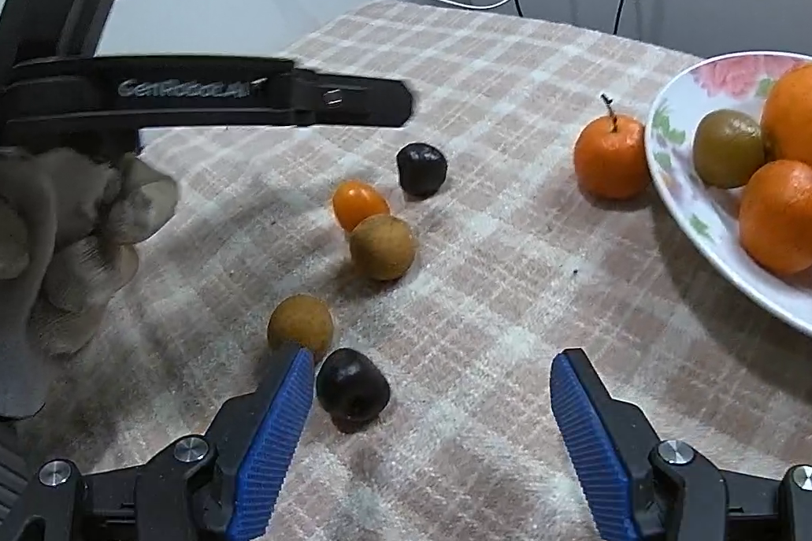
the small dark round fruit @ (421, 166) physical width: 0.023 m.
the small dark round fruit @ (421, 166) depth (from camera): 0.224 m.
